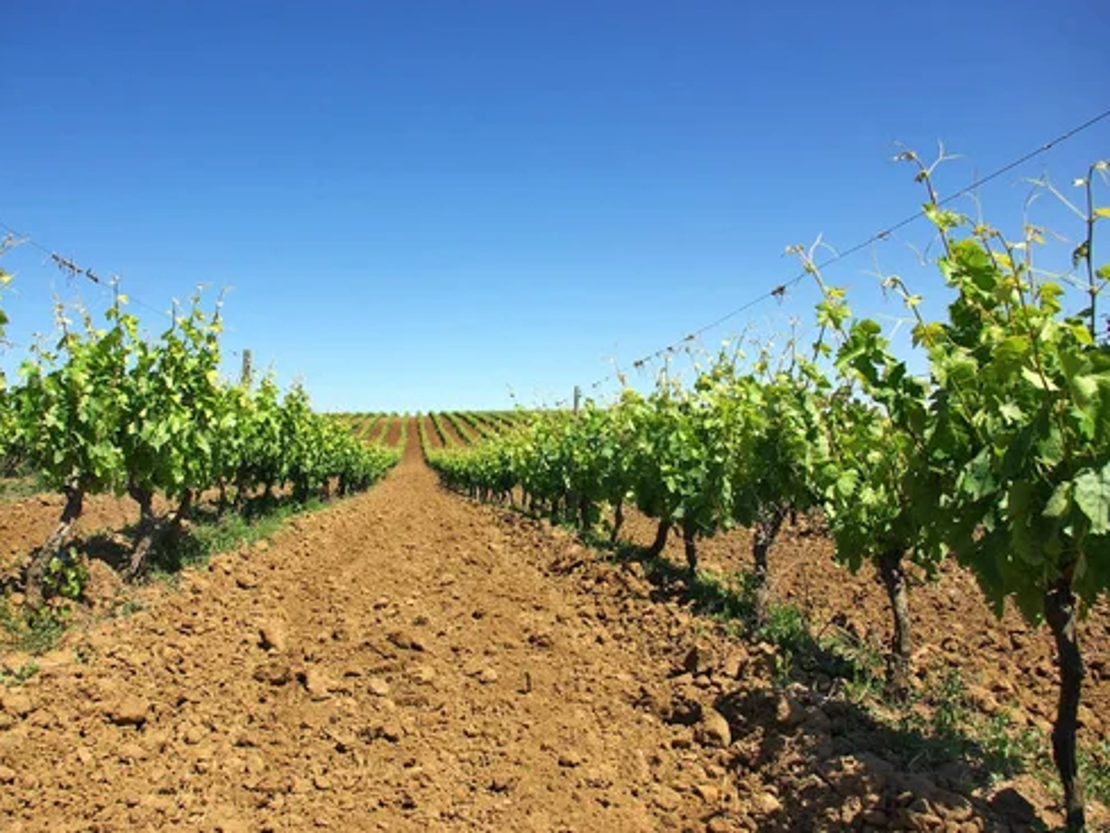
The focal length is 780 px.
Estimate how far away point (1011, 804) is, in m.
3.865
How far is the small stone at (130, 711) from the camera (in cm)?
541.0
